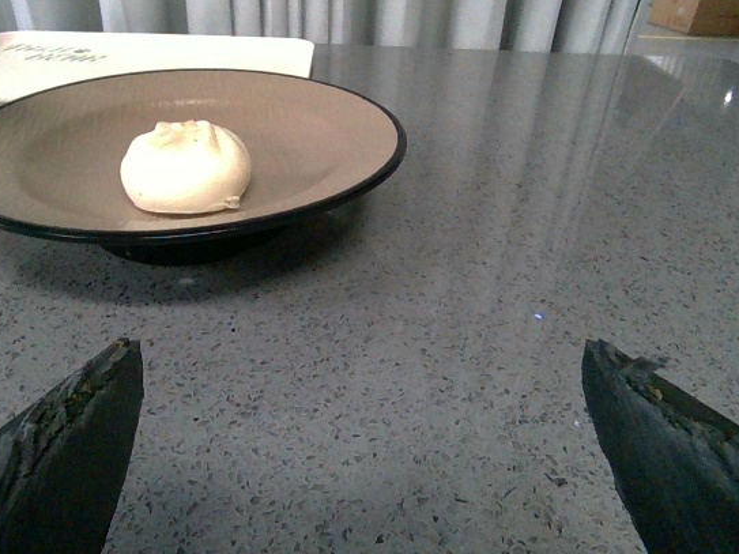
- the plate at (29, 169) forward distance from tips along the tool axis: 6.5 inches
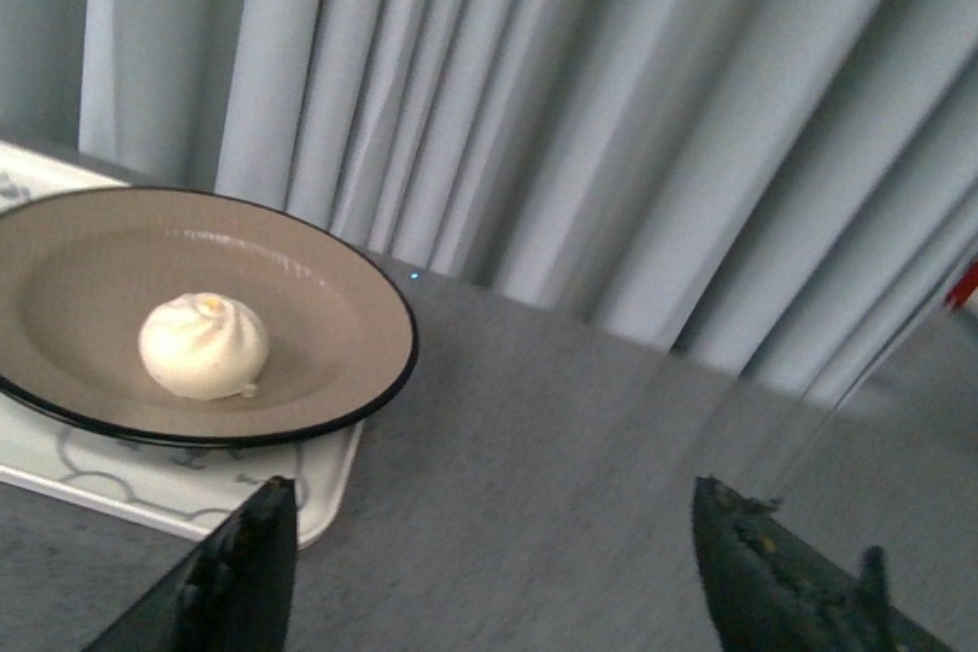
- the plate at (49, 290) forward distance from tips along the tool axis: 9.6 inches
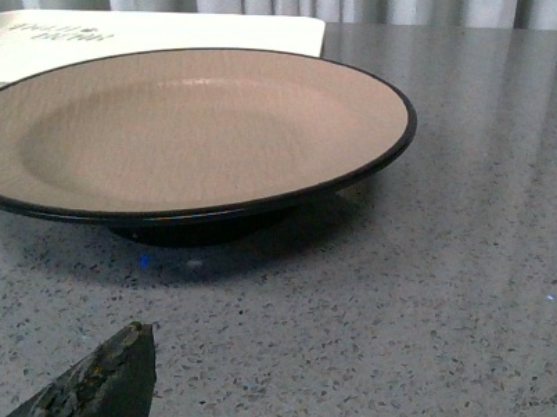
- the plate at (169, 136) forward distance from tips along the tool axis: 8.6 inches
